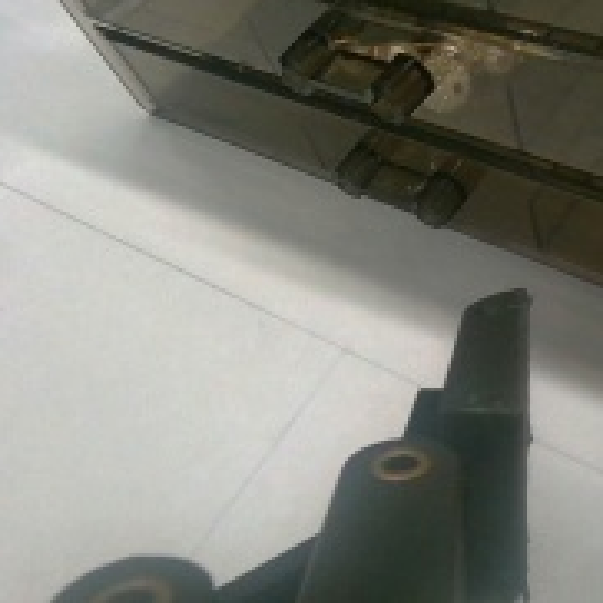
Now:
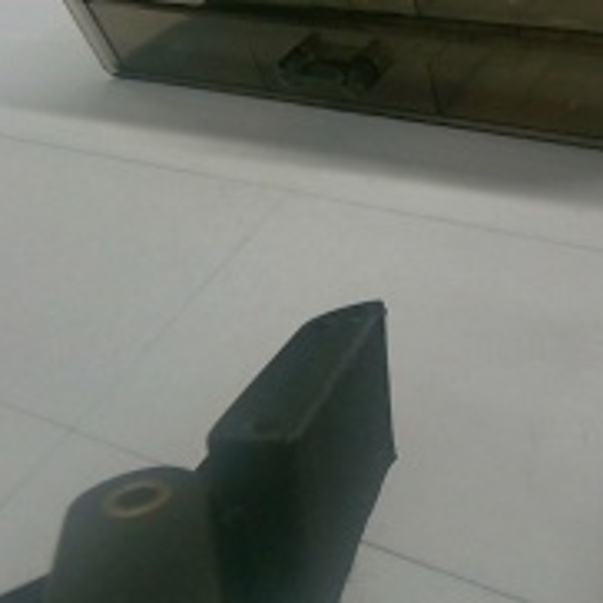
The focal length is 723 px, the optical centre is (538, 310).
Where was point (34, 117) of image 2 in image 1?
[62, 168]
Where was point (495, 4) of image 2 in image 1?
out of view
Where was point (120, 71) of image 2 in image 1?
[157, 109]
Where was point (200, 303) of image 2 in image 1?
[229, 527]
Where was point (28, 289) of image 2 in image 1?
[37, 461]
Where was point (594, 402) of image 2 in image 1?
out of view
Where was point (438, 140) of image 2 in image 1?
[538, 285]
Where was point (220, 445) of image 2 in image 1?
on the gripper
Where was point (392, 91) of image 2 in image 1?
[481, 215]
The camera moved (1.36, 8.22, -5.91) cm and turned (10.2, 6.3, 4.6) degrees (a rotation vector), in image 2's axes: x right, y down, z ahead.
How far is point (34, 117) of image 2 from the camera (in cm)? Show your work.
In image 1: (62, 168)
Lens distortion: small
Corrected for the turn = (62, 168) rotated by (-10.2, -6.3, -4.6) degrees = (-58, 336)
Disparity in y = 336 − 117 = 219 px
Pixels from centre = 336 − 310 = 26 px
Depth = (focal length × move down − pixels from centre × move ahead) ÷ disparity = (723 × 8.22 − 26 × (-5.91)) ÷ 219 = (5943.06 − (-153.66)) ÷ 219 = 6096.72 ÷ 219 = 27.8 cm
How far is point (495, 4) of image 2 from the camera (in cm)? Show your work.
In image 1: out of view, so can't triangulate
Depth ≈ 20.1 cm
